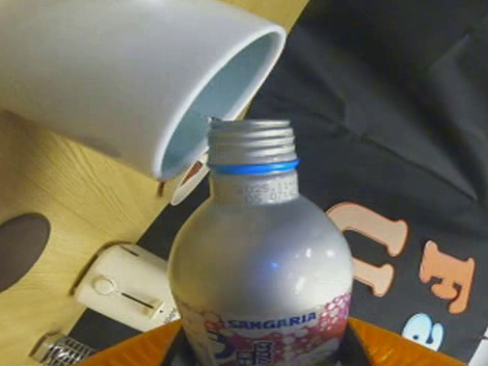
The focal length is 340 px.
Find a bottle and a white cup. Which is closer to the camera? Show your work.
Bottle: pixel (261, 252), depth ≈ 9.7 cm
White cup: pixel (108, 54), depth ≈ 7.2 cm
Comparison: 7.2 < 9.7
Closer to the camera: white cup
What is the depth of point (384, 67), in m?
0.742
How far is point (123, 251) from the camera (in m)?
0.444
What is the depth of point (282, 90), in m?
0.938
